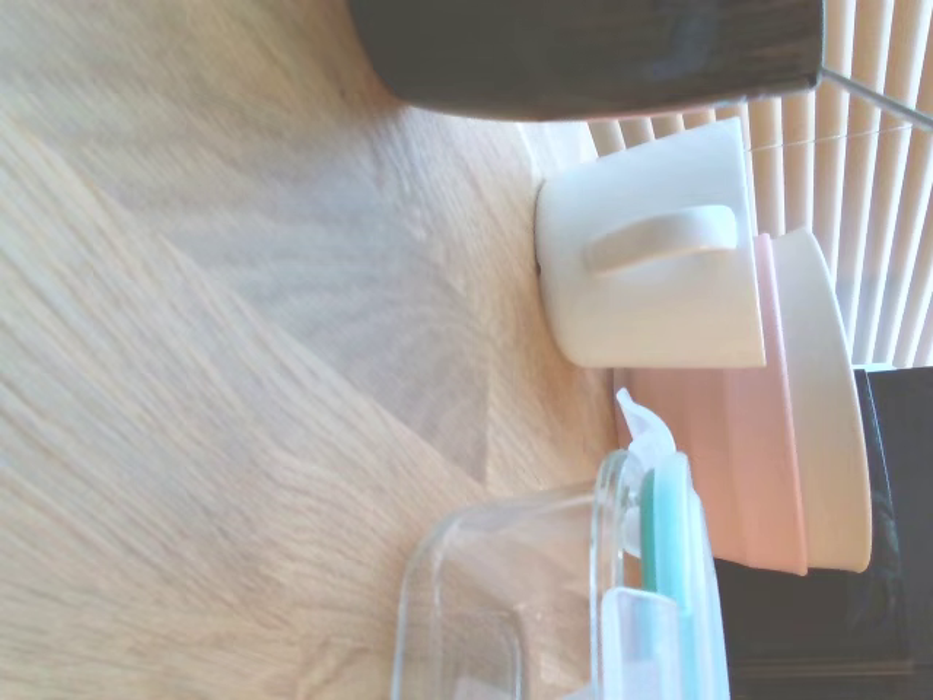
Question: Width across the white cup at (656, 270), please. [centimetres] Digits only.
Answer: 8.4

Question: Quick one: depth of the white cup at (656, 270), in centimetres? Digits only.
Answer: 33.0

